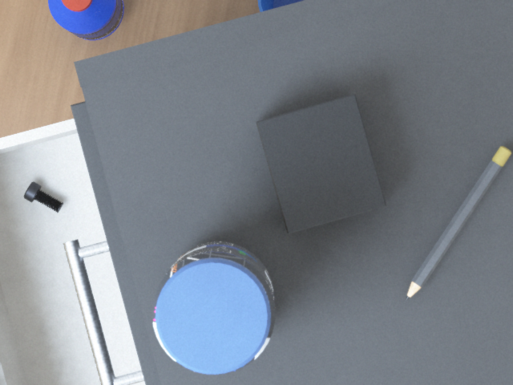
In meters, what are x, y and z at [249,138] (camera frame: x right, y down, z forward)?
(-0.004, -0.035, 1.054)

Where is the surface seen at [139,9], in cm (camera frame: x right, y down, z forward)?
(-12.3, -19.4, 173.2)

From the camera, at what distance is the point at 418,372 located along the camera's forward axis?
1058mm

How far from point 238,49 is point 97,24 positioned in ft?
1.93

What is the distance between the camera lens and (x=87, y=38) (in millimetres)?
1696

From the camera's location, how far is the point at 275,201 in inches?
41.53

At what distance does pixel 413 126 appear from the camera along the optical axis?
105.3 centimetres

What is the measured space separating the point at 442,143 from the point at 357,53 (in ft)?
0.26

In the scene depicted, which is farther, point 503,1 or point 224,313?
point 503,1

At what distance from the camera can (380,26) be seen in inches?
41.40

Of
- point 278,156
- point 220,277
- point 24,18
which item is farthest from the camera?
point 24,18

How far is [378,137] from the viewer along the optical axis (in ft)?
3.46

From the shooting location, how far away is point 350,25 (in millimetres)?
1052

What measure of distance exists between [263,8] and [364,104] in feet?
1.95

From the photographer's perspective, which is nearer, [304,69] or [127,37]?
[304,69]

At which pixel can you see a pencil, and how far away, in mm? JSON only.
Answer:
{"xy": [458, 220], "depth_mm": 1047}

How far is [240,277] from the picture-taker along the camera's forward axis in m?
0.92

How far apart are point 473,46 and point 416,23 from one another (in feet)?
0.13
